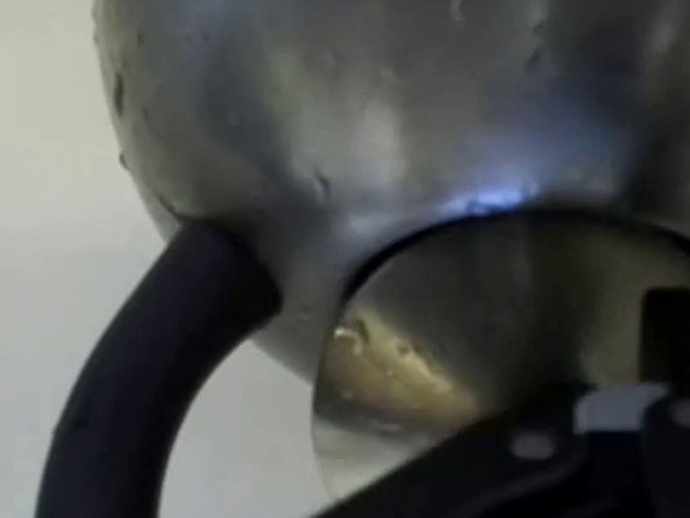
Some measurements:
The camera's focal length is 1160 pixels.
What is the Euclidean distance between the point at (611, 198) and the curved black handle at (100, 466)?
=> The estimated distance from the curved black handle at (100, 466) to the point at (611, 198) is 7.4 cm.
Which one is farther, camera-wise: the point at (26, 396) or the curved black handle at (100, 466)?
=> From the camera's viewpoint, the farther of the point at (26, 396) and the curved black handle at (100, 466) is the point at (26, 396).
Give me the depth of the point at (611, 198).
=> The point at (611, 198) is at a depth of 14.6 cm.
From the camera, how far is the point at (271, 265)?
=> From where the picture was taken, the point at (271, 265) is about 16.7 cm away.
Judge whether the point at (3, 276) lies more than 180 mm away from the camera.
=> Yes
